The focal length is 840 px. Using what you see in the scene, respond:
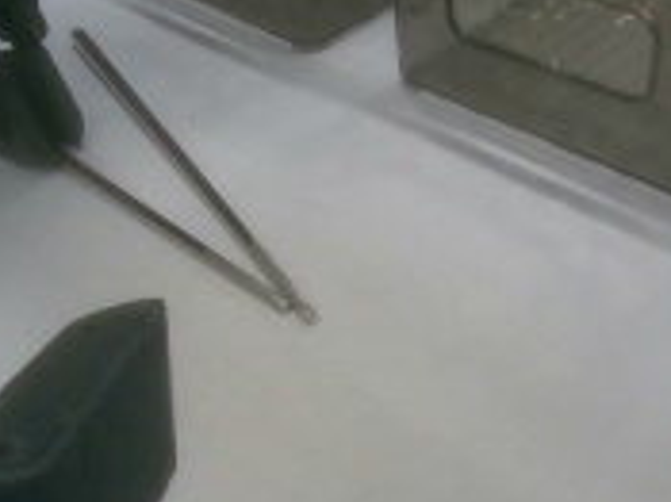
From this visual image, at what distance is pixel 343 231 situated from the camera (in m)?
0.29

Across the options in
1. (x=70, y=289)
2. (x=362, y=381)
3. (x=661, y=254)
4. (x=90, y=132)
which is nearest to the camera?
(x=362, y=381)

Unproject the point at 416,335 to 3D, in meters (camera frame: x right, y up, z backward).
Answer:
(0.024, -0.025, -0.247)

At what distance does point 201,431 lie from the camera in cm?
23.0

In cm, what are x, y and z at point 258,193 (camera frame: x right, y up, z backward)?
(-2.8, 2.1, -30.8)

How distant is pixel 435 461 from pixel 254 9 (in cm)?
25.3

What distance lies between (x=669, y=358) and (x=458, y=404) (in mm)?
61

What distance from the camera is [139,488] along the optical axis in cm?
8.9

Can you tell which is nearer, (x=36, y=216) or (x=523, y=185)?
(x=523, y=185)

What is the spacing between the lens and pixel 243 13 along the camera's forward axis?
15.88 inches

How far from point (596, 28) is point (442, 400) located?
127mm

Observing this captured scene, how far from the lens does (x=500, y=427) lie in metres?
0.22

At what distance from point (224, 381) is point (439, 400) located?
0.06 m

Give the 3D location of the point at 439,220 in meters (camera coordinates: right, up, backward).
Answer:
(0.036, 0.010, -0.284)

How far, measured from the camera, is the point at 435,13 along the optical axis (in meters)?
0.31

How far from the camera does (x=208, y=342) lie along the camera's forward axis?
25.5 centimetres

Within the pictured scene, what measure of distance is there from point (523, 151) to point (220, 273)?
120mm

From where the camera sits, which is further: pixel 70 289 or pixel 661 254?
pixel 70 289

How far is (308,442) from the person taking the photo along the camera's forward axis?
222 millimetres

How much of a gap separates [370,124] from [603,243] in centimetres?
11.0

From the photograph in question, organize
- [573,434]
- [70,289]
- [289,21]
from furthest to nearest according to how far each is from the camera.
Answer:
[289,21] → [70,289] → [573,434]

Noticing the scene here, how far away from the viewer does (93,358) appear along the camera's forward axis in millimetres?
85

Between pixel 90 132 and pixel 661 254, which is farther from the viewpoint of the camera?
pixel 90 132
